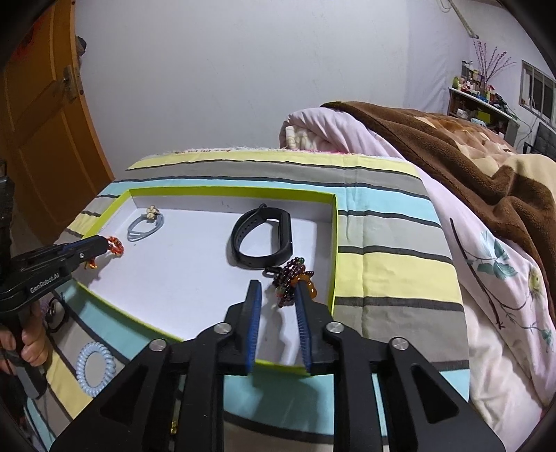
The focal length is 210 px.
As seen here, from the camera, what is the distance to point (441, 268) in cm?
15.2

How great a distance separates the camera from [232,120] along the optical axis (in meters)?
1.10

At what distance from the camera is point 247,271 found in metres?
0.18

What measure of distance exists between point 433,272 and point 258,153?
305 mm

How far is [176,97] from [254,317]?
1.26 meters

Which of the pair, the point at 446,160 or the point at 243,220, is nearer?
the point at 243,220

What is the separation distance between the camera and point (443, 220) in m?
0.26

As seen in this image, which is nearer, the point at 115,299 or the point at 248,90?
the point at 115,299

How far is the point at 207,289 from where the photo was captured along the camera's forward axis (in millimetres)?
166

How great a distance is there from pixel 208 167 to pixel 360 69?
1359 mm

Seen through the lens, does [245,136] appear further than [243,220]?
Yes

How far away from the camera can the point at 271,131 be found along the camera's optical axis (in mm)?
1213

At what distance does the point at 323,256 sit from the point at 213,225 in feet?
0.39

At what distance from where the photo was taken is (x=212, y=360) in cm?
6.0

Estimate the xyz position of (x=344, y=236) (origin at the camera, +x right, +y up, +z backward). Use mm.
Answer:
(64, -3, -195)

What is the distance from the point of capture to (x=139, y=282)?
173 millimetres

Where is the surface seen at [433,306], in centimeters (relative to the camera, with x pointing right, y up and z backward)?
(12.5, -5.8, -12.9)

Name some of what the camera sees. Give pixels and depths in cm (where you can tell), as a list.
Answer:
- black band (261, 236)
- brown blanket (469, 156)
- pale blue coil hair tie (94, 367)
- orange door (45, 122)
- dark beaded bracelet (292, 278)
- flower (146, 226): 23.1 cm
